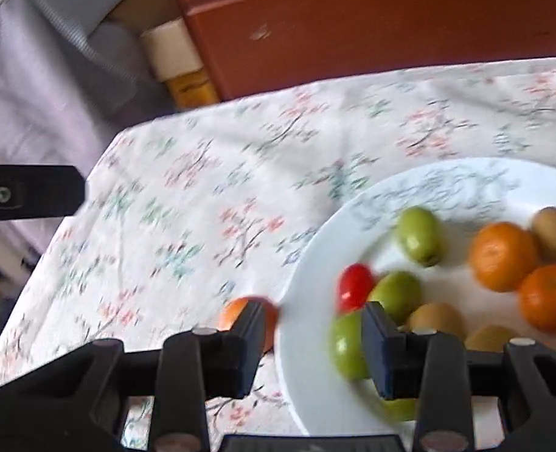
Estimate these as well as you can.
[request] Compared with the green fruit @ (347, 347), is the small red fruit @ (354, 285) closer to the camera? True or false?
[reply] false
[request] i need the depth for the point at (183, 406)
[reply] around 6.9 cm
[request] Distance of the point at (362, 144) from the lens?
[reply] around 32.4 cm
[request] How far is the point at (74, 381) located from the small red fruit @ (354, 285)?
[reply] around 16.6 cm
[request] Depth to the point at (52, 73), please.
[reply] around 49.9 cm
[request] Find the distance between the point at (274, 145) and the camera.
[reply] around 36.1 cm
